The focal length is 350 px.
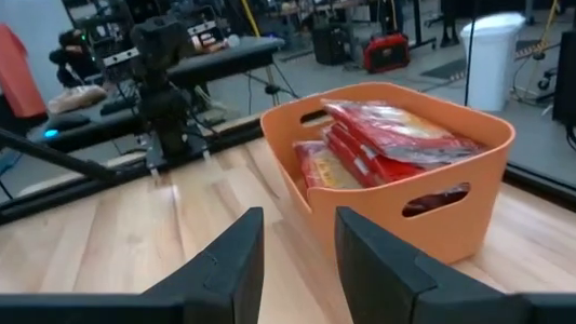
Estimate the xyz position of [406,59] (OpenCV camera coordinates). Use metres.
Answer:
(1.250, -1.080, 3.744)

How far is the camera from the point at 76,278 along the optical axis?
0.421 meters

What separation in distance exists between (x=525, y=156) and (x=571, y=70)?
0.528m

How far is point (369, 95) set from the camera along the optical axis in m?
0.485

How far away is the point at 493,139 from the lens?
0.322 meters

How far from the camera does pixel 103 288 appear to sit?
0.393m

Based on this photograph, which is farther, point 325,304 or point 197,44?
point 197,44

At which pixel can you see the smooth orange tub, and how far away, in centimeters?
(375, 204), 26.6 centimeters

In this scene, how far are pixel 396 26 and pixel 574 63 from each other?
2.270 m

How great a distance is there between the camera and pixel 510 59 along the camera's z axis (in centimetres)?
233.1

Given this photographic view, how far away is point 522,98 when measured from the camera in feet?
8.279

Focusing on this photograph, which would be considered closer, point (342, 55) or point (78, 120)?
point (78, 120)

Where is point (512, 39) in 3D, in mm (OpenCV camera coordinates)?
(1416, -775, 2259)

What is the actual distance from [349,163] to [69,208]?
1.677ft

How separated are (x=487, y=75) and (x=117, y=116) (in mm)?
2355

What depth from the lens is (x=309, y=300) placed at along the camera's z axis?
1.070 feet

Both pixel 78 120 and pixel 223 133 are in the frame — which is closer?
pixel 223 133

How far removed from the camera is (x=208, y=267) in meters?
0.066
